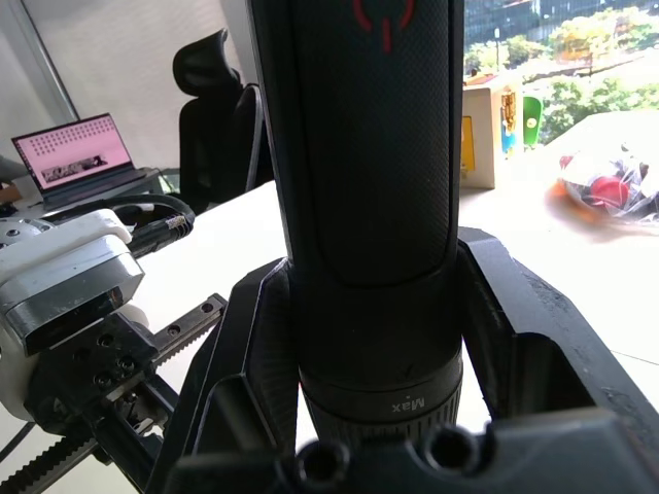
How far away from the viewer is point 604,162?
421 mm

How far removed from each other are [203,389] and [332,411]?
0.035 metres

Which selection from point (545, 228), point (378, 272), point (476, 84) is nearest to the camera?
point (378, 272)

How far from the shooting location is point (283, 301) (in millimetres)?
84

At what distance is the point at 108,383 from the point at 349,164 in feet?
0.510

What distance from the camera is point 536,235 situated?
16.42 inches

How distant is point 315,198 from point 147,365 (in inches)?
5.62

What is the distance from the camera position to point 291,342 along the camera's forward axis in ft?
0.282

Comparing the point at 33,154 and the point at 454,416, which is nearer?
the point at 454,416

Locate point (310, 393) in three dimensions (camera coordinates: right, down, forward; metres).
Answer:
(-0.004, 0.033, 0.089)

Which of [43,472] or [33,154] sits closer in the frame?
[43,472]

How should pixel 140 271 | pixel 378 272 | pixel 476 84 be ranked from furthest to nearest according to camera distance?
pixel 476 84 > pixel 140 271 > pixel 378 272

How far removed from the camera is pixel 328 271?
72 millimetres

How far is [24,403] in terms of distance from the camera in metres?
0.172

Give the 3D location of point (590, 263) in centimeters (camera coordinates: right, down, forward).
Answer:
(23.1, 1.8, 35.3)

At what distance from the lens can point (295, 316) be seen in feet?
0.275

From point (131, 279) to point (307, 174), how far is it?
0.110 metres

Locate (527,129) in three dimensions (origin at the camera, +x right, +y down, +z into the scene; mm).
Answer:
(305, -177, 618)

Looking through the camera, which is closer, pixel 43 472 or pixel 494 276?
pixel 494 276

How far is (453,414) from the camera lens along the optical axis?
0.298 feet

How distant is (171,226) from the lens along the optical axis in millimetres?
178

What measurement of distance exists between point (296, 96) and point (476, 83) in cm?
55.3

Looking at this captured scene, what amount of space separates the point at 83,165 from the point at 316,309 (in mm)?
1681
